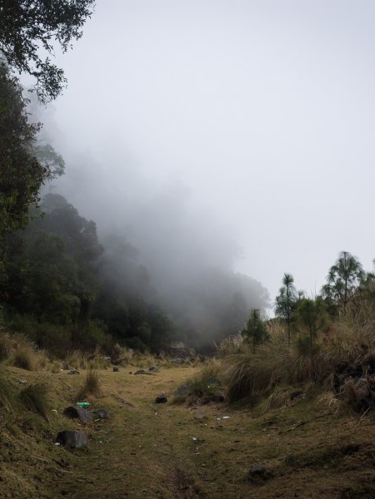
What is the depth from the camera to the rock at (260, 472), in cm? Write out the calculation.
Opposite edges: (248, 470), (272, 473)
Physical span across the line of sight: about 21.8 cm
Apparent span = sqrt((272 - 248)^2 + (473 - 470)^2) = 24 px
Focal length: about 430 px
Depth = focal length * physical span / apparent span = 430 * 21.8 / 24 = 390.6 cm
